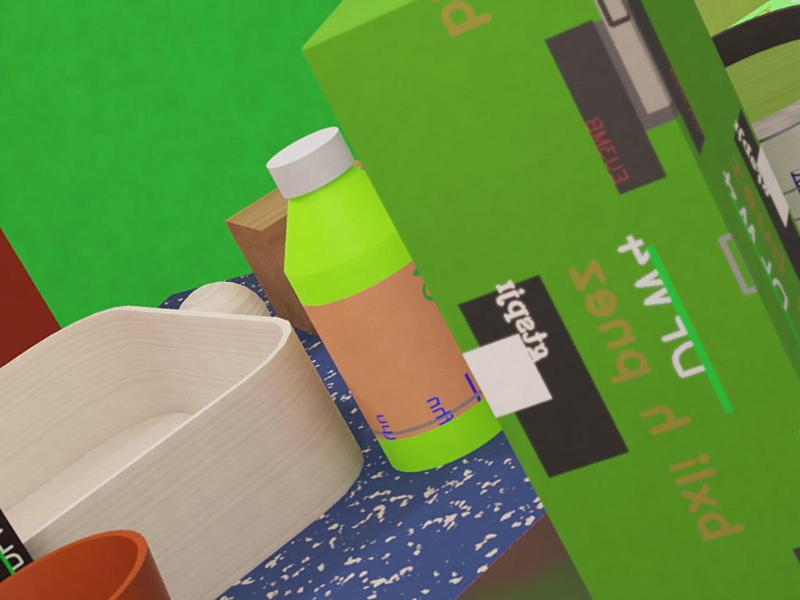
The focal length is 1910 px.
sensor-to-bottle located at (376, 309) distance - 69.7 centimeters
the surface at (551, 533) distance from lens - 60.7 centimeters
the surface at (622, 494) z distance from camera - 46.3 centimeters
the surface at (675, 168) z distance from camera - 42.3 centimeters
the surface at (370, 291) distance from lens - 69.5 centimeters
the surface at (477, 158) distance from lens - 43.3 centimeters
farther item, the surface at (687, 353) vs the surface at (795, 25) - the surface at (795, 25)
